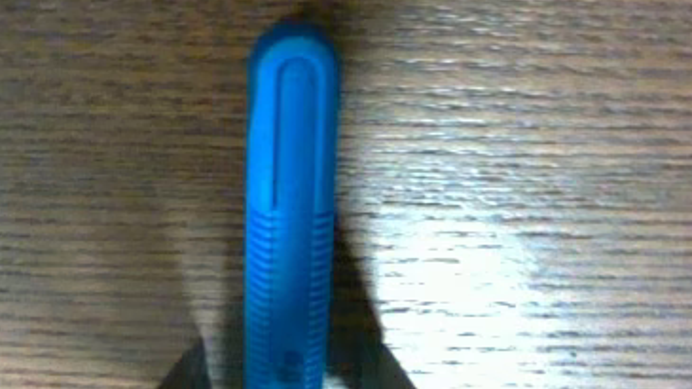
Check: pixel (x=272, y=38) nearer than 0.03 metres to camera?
no
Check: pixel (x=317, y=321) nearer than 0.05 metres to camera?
no
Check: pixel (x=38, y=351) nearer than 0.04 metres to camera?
no
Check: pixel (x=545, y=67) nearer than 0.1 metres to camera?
yes
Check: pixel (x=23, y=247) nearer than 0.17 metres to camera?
yes
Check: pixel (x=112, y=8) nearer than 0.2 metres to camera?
yes
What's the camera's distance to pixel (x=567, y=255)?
0.094 metres
